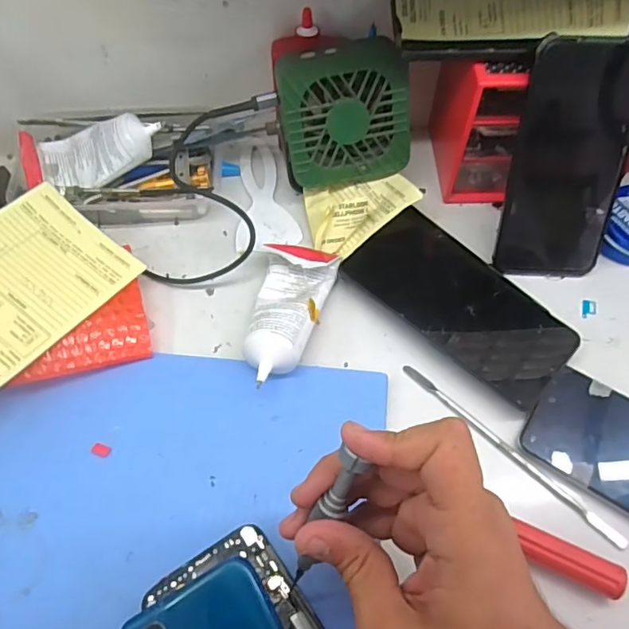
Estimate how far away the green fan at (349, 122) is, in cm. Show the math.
Endpoints: (340, 40), (340, 187)
True size ≈ 11.7 cm
Apparent size = 187 - 40 = 147 px
Focal length ≈ 530 px
Depth = focal length * true size / apparent size = 530 * 11.7 / 147 = 42.2 cm
